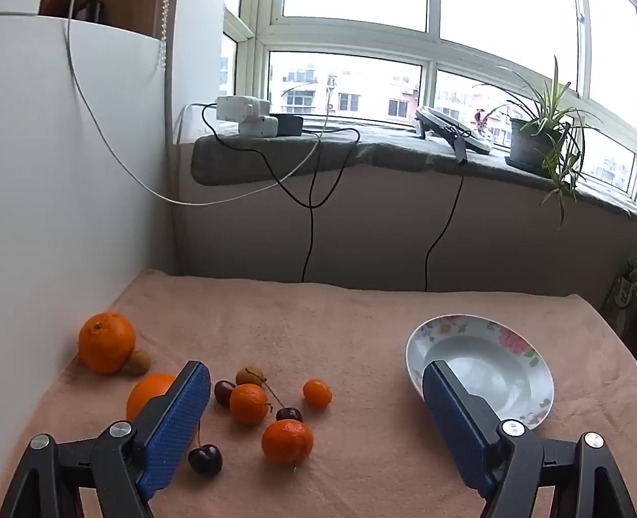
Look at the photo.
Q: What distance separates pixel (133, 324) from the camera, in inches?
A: ~13.8 in
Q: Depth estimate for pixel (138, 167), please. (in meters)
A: ~0.423 m
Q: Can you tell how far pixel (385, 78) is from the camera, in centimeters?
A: ~114.1 cm
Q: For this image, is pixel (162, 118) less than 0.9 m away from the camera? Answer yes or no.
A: yes
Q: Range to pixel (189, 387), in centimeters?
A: ~9.3 cm
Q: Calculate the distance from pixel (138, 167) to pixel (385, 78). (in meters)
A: ~1.096 m
